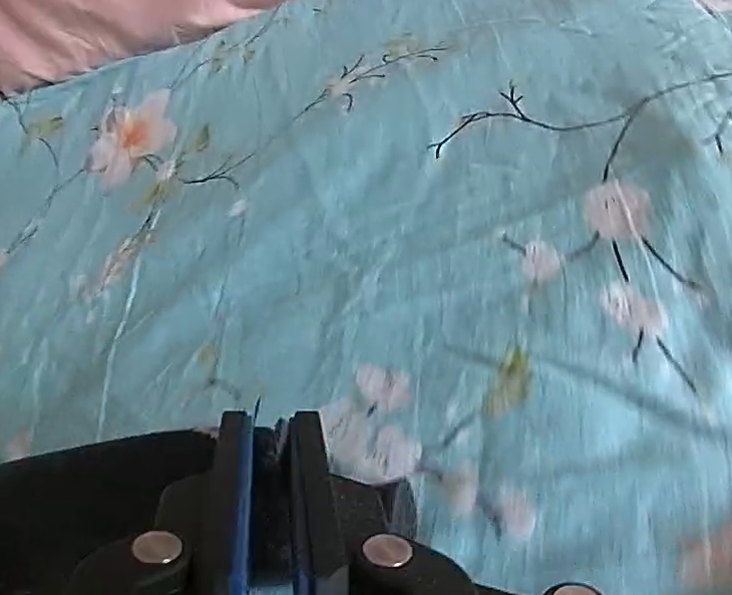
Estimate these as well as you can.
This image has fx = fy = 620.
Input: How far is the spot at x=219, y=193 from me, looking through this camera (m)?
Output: 0.373 meters
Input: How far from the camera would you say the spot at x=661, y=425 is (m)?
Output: 0.176 meters
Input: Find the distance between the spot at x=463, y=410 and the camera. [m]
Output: 0.210 meters
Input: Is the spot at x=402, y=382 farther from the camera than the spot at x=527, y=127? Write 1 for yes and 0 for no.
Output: 0
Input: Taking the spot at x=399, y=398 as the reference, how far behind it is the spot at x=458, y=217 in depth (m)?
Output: 0.044 meters
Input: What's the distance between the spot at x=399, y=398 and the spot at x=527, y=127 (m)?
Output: 0.147 meters
